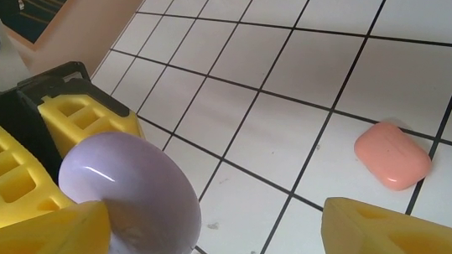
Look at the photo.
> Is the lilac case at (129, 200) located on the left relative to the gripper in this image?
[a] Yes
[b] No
[a]
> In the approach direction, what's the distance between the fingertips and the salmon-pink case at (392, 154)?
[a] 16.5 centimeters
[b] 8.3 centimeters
[a]
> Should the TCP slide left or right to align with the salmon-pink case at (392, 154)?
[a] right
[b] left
[a]
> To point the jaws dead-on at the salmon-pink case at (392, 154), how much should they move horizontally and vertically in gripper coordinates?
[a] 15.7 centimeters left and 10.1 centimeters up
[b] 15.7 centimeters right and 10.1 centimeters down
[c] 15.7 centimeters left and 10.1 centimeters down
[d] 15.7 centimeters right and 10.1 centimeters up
[b]
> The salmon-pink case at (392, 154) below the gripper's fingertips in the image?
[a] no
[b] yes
[a]
